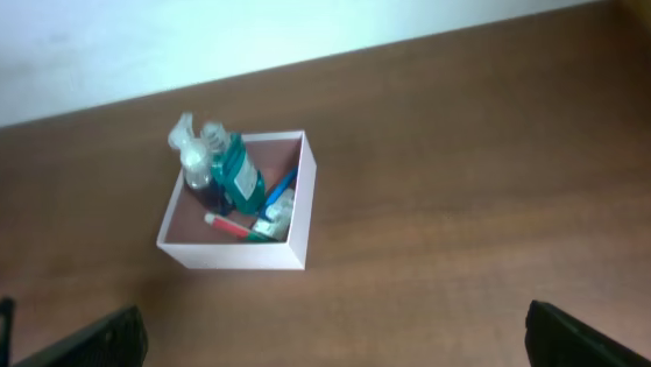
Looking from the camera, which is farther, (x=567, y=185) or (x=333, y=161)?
(x=333, y=161)

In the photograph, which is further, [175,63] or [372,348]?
[175,63]

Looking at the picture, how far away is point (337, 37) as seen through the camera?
31.36 inches

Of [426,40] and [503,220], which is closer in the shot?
[503,220]

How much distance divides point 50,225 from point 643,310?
36.96 inches

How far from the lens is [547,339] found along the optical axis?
0.278 ft

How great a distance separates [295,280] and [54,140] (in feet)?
2.234

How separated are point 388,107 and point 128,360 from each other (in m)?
0.668

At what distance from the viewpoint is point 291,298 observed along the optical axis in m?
0.540

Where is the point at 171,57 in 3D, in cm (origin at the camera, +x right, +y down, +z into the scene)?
(-32.5, -26.6, 80.0)

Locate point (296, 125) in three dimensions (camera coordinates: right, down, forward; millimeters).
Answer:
(-56, -112, 728)

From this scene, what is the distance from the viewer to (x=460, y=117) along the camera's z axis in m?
0.665

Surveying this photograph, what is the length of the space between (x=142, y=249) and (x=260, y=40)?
0.469 metres

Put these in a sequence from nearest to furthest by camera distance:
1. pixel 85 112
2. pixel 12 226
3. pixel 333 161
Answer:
pixel 333 161 < pixel 12 226 < pixel 85 112

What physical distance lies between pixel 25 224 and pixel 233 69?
0.513 metres

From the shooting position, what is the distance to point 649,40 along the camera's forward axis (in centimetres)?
68.2

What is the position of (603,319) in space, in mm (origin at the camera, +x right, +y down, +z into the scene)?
(338, 165, 452)

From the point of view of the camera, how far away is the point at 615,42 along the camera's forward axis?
2.280 feet

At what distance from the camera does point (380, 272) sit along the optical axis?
53.7 cm

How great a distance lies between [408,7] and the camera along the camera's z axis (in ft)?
2.472

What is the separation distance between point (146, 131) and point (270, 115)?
276mm

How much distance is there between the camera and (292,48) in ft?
2.653

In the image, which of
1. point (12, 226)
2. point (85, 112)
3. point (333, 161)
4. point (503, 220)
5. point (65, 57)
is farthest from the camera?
point (85, 112)
